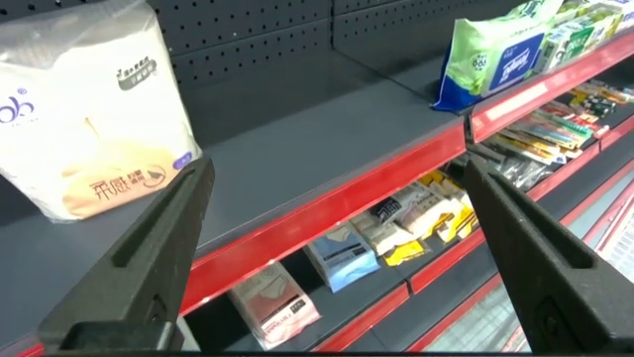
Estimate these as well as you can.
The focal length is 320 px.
Operator: Give me the direct distance from the red-edged grey shelf seen at (327,149) to point (363,291).
A: 30 centimeters B: 43 centimeters
Robot: B: 43 centimeters
Operator: What distance separates the red-edged grey shelf seen at (327,149) from the camera?
A: 56 centimeters B: 39 centimeters
Robot: B: 39 centimeters
Operator: Which has the lower depth value, point (96,40) or point (233,275)?
A: point (96,40) B: point (233,275)
Robot: A: point (96,40)
Operator: How far is point (582,44) from where the picture was taken?
A: 78 centimeters B: 51 centimeters C: 118 centimeters
Robot: B: 51 centimeters
Operator: Could you check which is nearer to the camera, point (93,283) or point (397,186)?
A: point (397,186) B: point (93,283)
Robot: B: point (93,283)
